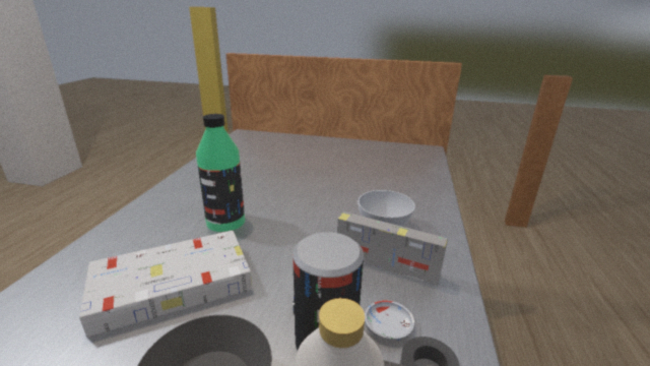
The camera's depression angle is 26 deg.
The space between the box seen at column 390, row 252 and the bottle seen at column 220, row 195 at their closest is 17.0 centimetres.
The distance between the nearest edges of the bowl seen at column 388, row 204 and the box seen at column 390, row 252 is 3.8 centimetres.
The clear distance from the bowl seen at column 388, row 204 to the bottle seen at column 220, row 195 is 18.7 centimetres.
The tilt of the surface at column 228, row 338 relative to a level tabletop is 54 deg.
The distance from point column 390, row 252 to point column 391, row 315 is 8.9 centimetres.
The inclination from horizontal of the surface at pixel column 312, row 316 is 90 deg.
